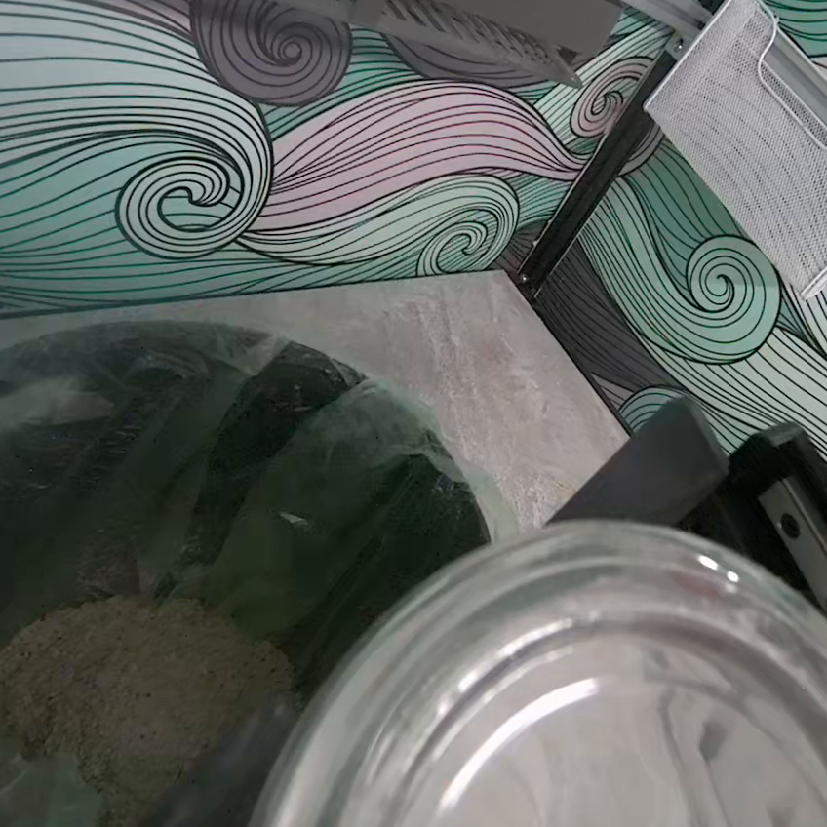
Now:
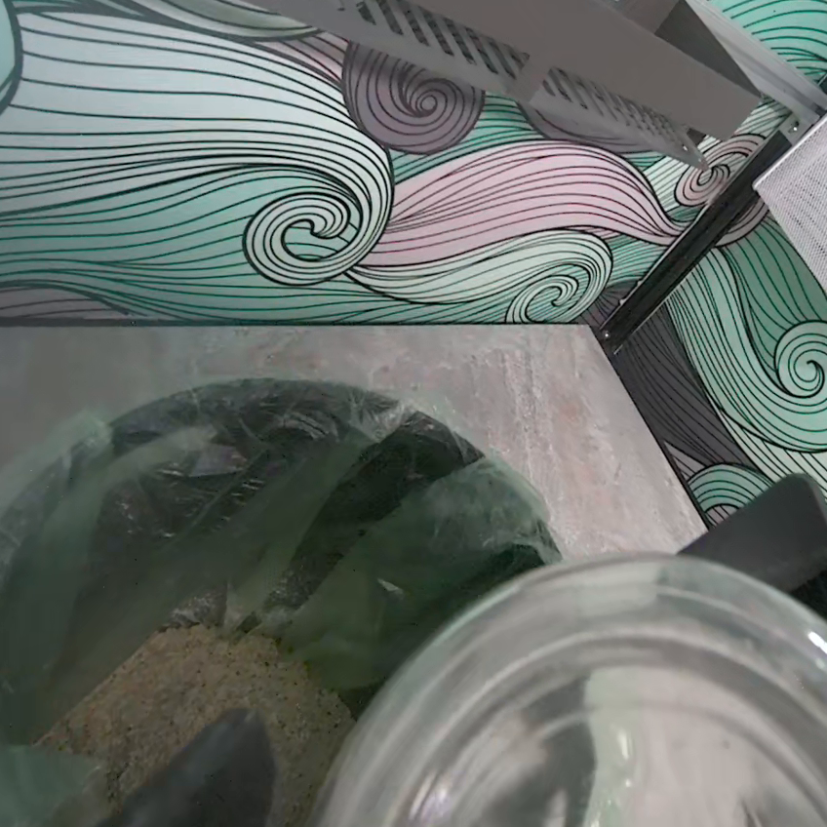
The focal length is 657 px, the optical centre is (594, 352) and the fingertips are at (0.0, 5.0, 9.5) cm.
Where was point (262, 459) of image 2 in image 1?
[132, 404]
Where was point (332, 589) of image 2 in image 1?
[239, 534]
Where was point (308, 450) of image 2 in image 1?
[180, 390]
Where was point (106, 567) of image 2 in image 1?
out of view
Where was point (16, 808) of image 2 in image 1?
out of view
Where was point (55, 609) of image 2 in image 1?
out of view
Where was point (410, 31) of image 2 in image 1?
out of view
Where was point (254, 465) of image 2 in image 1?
[124, 411]
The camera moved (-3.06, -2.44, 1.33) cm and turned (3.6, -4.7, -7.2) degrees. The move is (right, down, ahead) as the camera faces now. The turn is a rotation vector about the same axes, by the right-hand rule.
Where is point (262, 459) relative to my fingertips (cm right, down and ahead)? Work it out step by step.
In image 1: (132, 404)
Lens distortion: small
With the camera's turn undone = (132, 404) rotated by (-3.6, 4.7, 7.2) degrees = (201, 389)
Disparity in y = 389 − 459 = -70 px
Pixels from centre = 389 − 352 = 37 px
Depth = (focal length × move down − pixels from centre × move ahead) / disparity = (657 × (-2.44) − 37 × 1.33) / (-70) = (-1603.08 − 49.21) / (-70) = -1652.29 / (-70) = 23.6 cm
Right of the camera ≈ -11.9 cm
Down from the camera ≈ 3.6 cm
From the fingertips = (right, down, depth) − fingertips = (-11.9, 3.6, 23.6) − (0.0, 5.0, 9.5) = (-11.9, -1.4, 14.1) cm
Between the fingers? no
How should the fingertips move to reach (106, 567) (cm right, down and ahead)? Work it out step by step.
In image 1: out of view, so can't triangulate
Depth ≈ 21.8 cm
Right of the camera ≈ -16.2 cm
Down from the camera ≈ 6.6 cm
From the fingertips = (right, down, depth) − fingertips = (-16.2, 6.6, 21.8) − (0.0, 5.0, 9.5) = (-16.2, 1.6, 12.3) cm
Between the fingers? no
